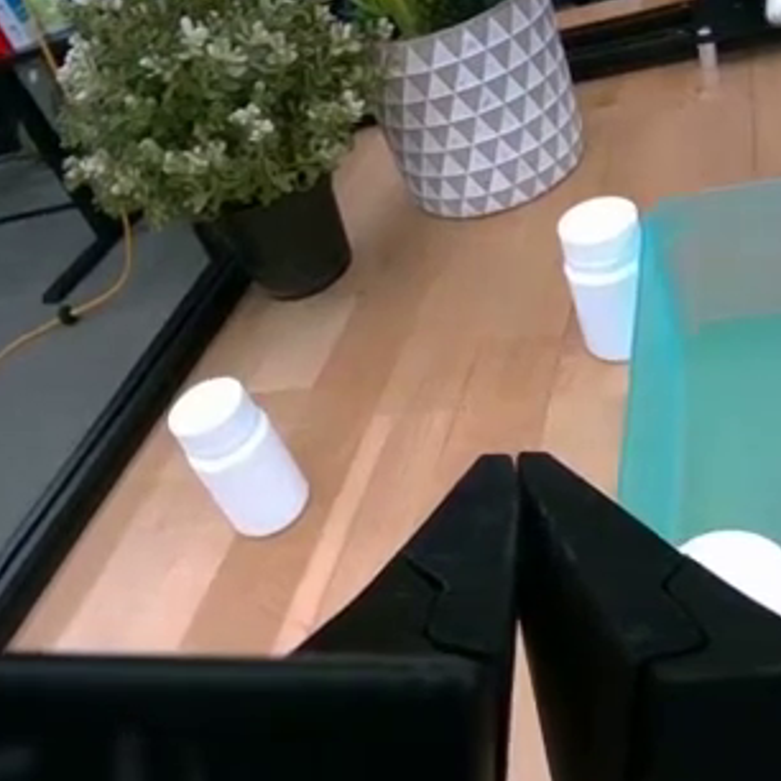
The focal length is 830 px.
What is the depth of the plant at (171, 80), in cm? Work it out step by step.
Actual size ≈ 17.1 cm
Edges: (64, 108), (360, 31)
Apparent size = √((360 - 64)² + (108 - 31)²) = 306 px
Distance = focal length · actual size / apparent size = 830 · 17.1 / 306 = 46.4 cm
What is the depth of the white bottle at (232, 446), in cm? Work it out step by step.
Actual size ≈ 7.8 cm
Edges: (194, 386), (282, 526)
Apparent size = √((282 - 194)² + (526 - 386)²) = 165 px
Distance = focal length · actual size / apparent size = 830 · 7.8 / 165 = 39.2 cm
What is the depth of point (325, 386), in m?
0.47
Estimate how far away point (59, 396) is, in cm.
253.5
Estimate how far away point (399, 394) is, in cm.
44.4
